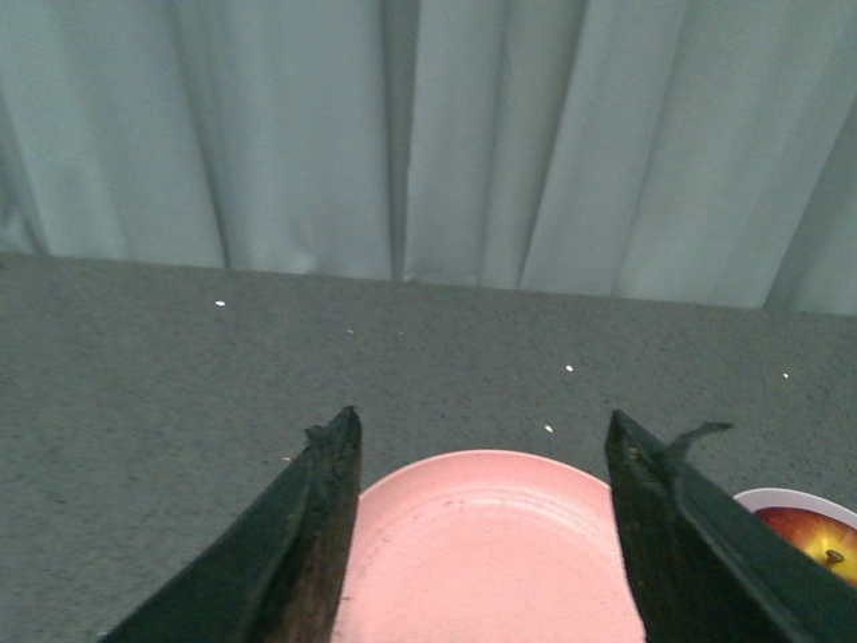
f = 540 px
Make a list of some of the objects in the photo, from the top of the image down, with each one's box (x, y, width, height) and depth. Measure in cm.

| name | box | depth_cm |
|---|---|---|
| gray curtain | [0, 0, 857, 313] | 49.1 |
| pink plate | [332, 450, 312, 193] | 32.8 |
| white bowl | [734, 488, 123, 41] | 31.9 |
| red apple | [755, 506, 102, 81] | 28.4 |

